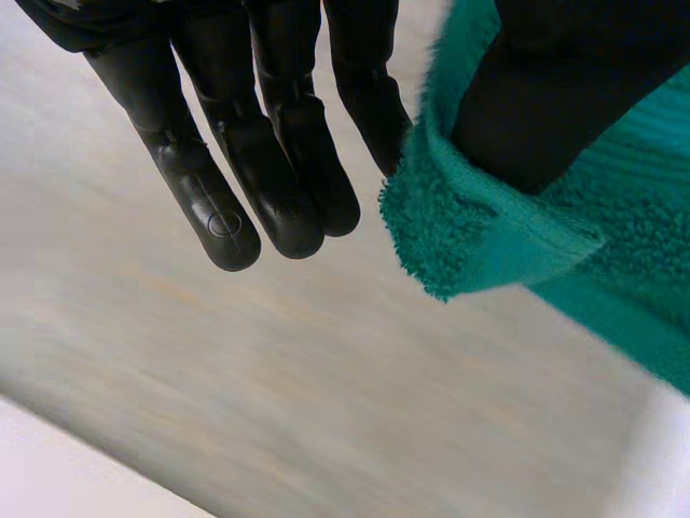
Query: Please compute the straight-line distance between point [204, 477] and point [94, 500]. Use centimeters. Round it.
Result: 13cm
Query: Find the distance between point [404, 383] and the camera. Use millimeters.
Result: 500mm
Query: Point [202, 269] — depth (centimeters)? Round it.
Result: 54cm
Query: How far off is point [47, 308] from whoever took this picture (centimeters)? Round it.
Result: 56cm
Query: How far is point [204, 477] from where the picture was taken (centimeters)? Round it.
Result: 52cm
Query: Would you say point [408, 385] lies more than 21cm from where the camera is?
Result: yes
